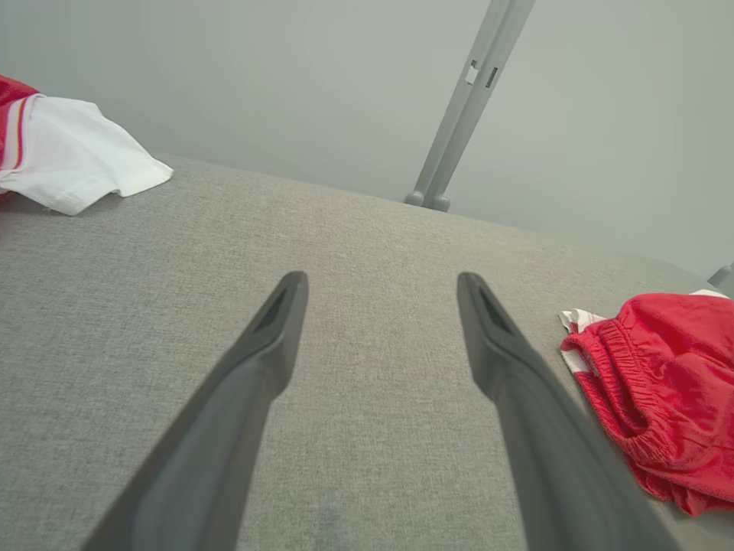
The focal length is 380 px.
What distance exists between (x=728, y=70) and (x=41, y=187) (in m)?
1.012

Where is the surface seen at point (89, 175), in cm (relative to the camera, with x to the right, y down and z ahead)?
(-19.2, -6.9, 25.1)

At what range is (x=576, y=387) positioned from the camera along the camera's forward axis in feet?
0.876

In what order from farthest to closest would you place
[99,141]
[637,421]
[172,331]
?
[99,141] > [637,421] > [172,331]

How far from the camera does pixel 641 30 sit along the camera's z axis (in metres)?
0.577

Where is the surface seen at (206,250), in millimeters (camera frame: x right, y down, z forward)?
(-113, -18, 261)

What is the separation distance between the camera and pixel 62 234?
0.768 feet

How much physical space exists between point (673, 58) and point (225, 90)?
2.509 feet

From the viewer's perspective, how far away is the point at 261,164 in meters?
0.652

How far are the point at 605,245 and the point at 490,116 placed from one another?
46.9 cm

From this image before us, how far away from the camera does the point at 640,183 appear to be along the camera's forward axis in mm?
773

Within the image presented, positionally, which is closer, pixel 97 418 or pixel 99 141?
pixel 97 418

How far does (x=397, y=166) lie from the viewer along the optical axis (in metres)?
0.689

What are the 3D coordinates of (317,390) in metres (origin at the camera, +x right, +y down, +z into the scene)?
(-0.027, 0.064, 0.209)

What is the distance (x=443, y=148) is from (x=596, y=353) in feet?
1.647

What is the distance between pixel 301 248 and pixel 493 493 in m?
0.205

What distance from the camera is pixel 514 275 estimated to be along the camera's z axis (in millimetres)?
359

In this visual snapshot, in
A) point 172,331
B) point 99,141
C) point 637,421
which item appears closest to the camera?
point 172,331

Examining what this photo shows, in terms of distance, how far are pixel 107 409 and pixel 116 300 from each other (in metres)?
0.066

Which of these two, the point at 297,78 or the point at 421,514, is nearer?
the point at 421,514

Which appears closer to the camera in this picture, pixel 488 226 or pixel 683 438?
pixel 683 438

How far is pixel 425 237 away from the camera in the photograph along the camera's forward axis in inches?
14.55

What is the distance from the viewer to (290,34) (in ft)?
1.724
